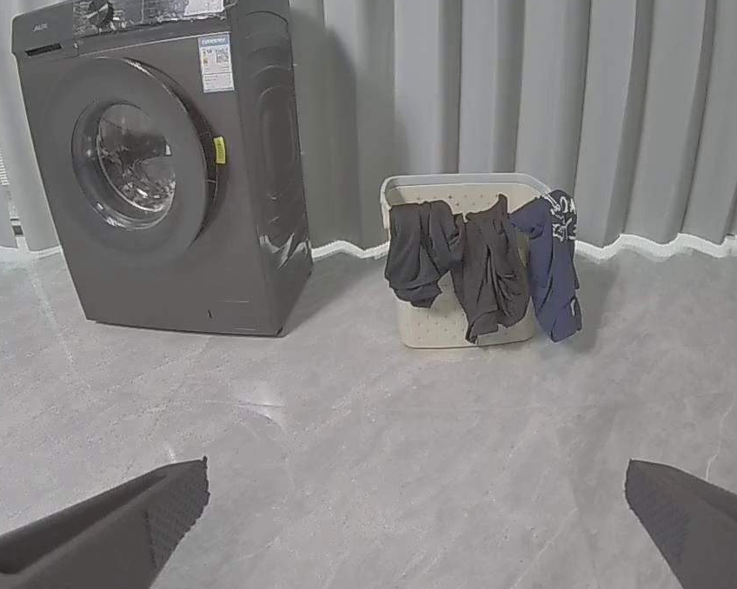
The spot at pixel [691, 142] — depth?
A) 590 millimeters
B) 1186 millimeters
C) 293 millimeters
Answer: B) 1186 millimeters
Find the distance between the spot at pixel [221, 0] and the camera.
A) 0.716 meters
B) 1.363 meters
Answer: A) 0.716 meters
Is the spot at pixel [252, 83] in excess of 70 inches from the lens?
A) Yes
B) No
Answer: B) No
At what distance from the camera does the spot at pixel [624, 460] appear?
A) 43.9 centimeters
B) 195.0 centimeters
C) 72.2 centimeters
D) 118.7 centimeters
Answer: C) 72.2 centimeters
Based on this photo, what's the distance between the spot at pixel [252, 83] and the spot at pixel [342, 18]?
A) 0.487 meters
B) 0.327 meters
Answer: A) 0.487 meters
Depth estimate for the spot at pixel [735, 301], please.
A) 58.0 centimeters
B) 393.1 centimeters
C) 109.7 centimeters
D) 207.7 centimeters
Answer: C) 109.7 centimeters
